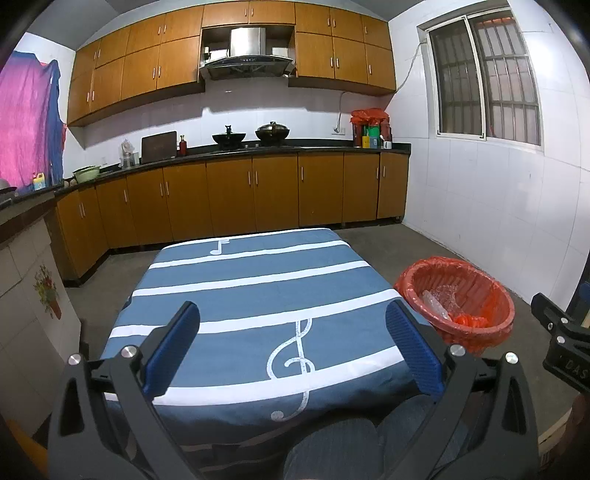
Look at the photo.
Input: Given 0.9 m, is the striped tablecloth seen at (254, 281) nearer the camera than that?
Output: yes
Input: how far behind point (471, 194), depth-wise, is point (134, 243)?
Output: Point (134, 243) is 0.37 m farther back.
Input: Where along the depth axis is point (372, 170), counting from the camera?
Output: The camera is 1.97 m from point (372, 170).
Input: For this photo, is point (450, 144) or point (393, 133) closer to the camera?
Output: The closer one is point (450, 144).
